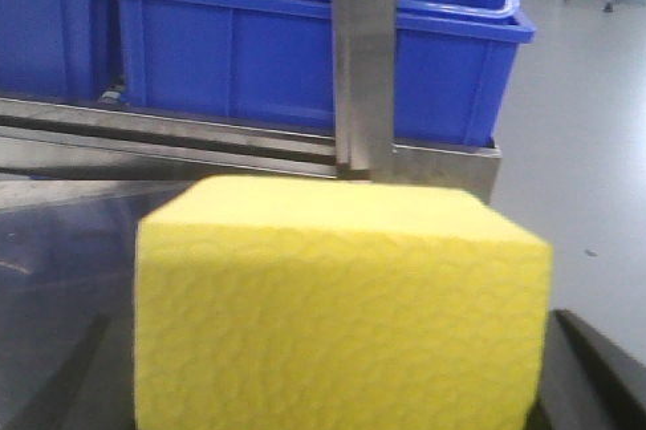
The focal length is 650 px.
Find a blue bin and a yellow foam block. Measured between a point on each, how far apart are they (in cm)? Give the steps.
Blue bin: pixel (12, 13), depth ~ 73.2 cm
Yellow foam block: pixel (340, 333), depth ~ 8.4 cm
Difference across the image ~ 41.1 cm
Depth difference = 73.2 - 8.4 = 64.8 cm
Total distance = sqrt(difference across the image**2 + depth difference**2) = sqrt(41.1**2 + 64.8**2) = 76.7 cm
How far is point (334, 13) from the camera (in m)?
0.625
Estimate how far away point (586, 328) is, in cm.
11.5
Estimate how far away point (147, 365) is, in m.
0.084
